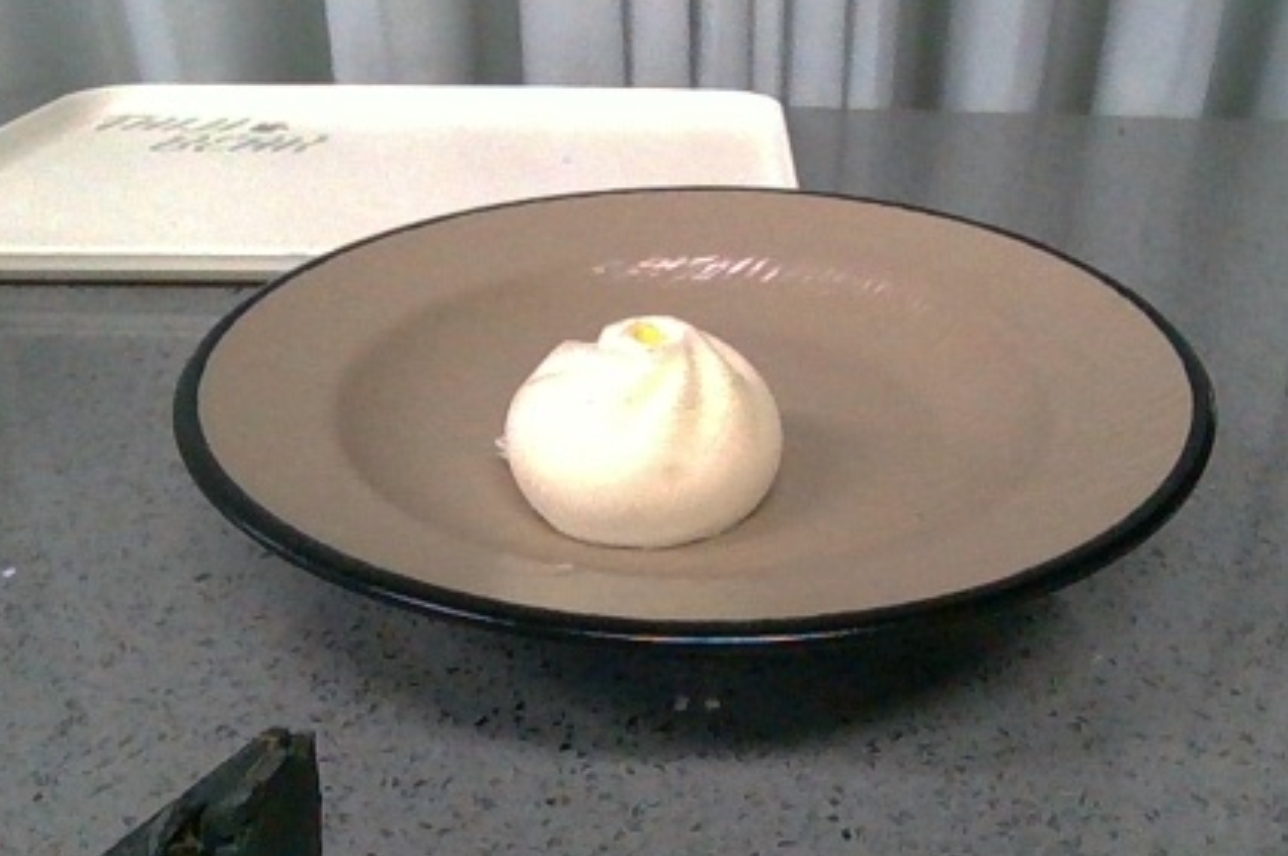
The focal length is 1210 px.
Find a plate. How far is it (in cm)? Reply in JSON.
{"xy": [988, 408], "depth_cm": 29.5}
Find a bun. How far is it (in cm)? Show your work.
Pixel: (642, 435)
Opposite edges: (523, 497), (762, 378)
Size in the image = √((762 − 523)² + (497 − 378)²) = 267 px
Real size ≈ 5.5 cm
Depth = focal length × real size ÷ size in the image = 1210 × 5.5 ÷ 267 = 24.9 cm
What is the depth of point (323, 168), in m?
0.573
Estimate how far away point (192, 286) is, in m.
0.441
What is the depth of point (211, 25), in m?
0.703
